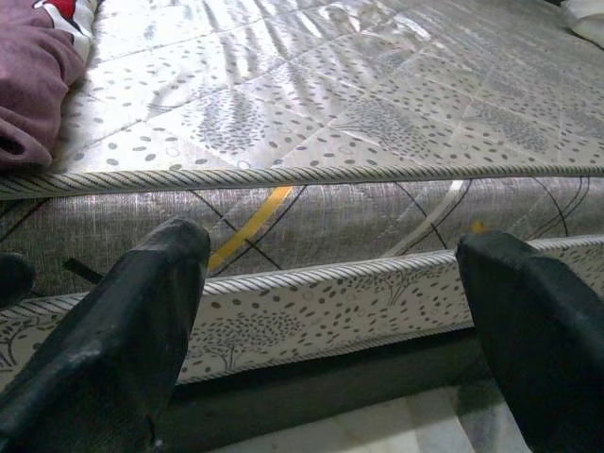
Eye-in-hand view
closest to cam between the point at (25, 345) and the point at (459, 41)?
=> The point at (25, 345)
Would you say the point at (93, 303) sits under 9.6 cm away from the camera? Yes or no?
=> Yes
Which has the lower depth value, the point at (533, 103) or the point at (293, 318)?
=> The point at (293, 318)
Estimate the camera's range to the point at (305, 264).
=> Roughly 28.4 cm
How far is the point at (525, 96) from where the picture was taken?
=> Roughly 50.4 cm
